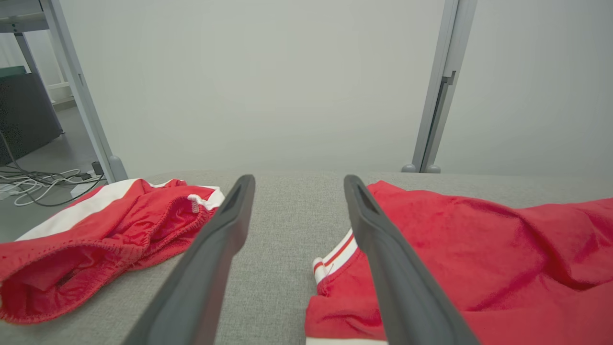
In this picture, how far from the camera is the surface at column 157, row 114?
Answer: Close to 0.704 metres.
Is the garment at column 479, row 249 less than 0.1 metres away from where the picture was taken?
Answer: no
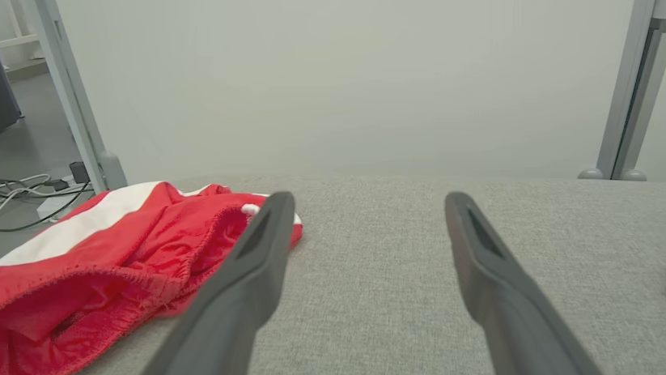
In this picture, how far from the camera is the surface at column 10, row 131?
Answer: Close to 1.908 metres.
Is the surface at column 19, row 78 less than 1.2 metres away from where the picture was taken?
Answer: no
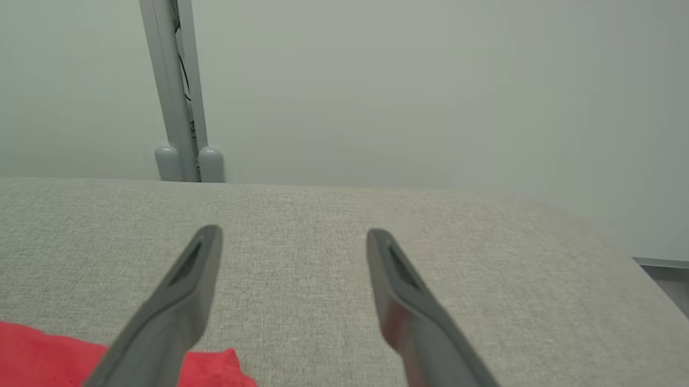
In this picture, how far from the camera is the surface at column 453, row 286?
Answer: Close to 0.243 metres.
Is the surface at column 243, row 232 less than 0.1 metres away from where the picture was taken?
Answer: no
